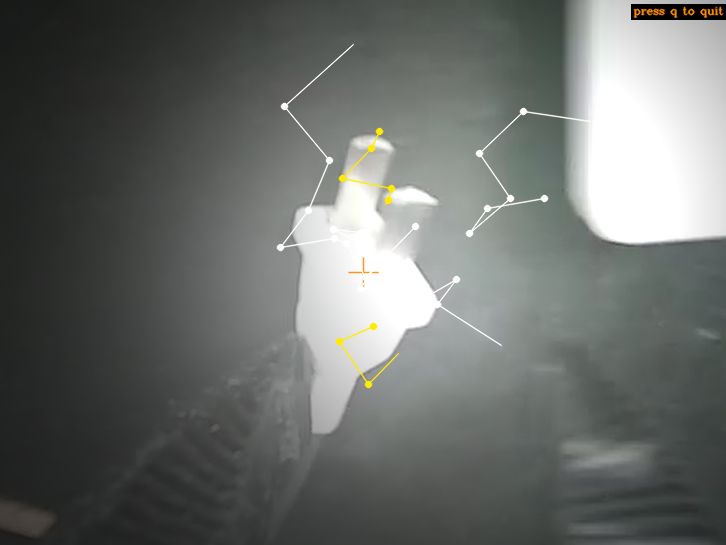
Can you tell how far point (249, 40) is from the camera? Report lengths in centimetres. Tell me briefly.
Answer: It's 10.7 centimeters away.
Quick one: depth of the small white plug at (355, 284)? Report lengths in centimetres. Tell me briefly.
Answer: That's 10.8 centimeters.
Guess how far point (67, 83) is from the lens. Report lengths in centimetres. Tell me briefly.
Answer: The depth is 10.9 centimeters.
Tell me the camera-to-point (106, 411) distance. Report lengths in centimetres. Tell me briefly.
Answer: 13.3 centimeters or so.
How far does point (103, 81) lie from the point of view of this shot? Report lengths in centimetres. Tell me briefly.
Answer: It's 10.9 centimeters away.
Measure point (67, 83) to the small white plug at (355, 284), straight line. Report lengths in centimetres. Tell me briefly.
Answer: Around 5.1 centimeters, point to point.
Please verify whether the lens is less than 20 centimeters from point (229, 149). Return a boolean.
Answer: True
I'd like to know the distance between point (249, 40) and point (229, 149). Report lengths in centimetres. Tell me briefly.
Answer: Close to 1.6 centimeters.
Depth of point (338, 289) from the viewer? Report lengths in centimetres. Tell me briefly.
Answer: Roughly 10.9 centimeters from the viewpoint.
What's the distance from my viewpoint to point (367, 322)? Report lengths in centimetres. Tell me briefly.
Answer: I'd say 11.0 centimeters.
